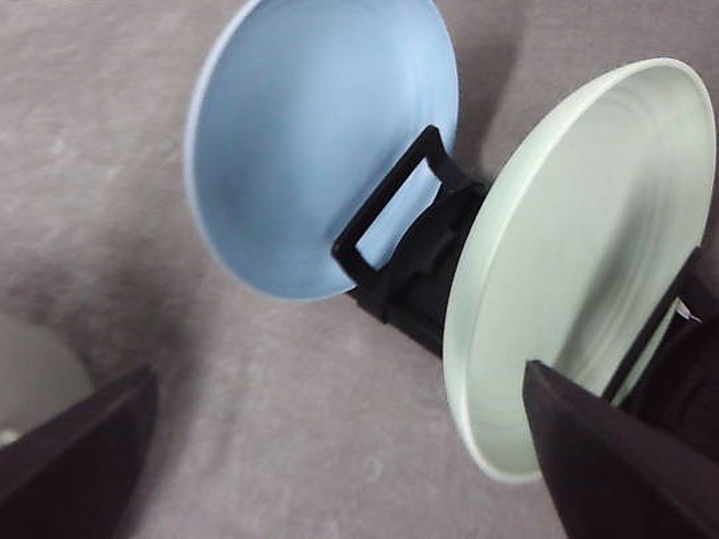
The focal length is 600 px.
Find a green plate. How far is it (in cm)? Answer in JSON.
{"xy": [591, 219], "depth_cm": 29.9}
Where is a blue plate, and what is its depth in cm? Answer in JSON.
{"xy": [327, 74], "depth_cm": 36.1}
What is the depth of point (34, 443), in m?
0.091
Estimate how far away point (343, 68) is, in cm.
36.7
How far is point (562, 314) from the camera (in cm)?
31.6
